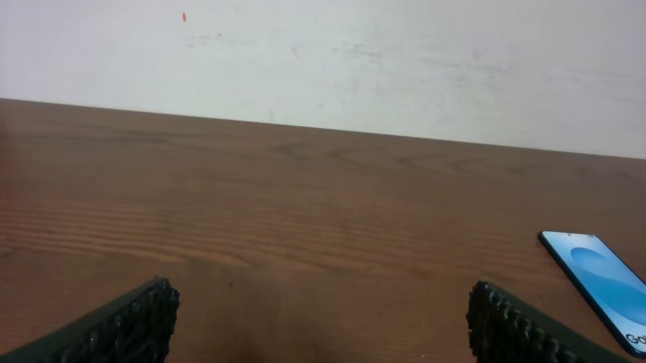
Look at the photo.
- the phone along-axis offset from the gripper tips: 0.185 m
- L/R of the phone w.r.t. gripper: Right
